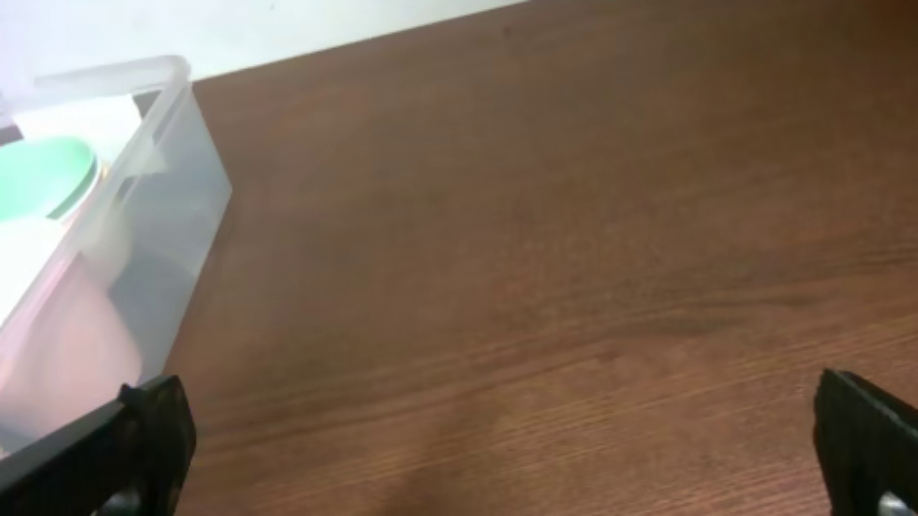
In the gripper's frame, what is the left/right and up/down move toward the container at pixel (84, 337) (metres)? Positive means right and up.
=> (-0.171, -0.096)
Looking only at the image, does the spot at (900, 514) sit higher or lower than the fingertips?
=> lower
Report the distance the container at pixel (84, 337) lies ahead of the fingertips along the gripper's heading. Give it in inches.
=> 5.3
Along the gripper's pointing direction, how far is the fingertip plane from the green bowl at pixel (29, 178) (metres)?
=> 0.278
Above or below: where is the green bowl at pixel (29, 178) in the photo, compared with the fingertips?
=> above
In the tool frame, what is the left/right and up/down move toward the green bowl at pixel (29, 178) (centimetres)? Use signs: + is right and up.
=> (-29.1, -8.7)
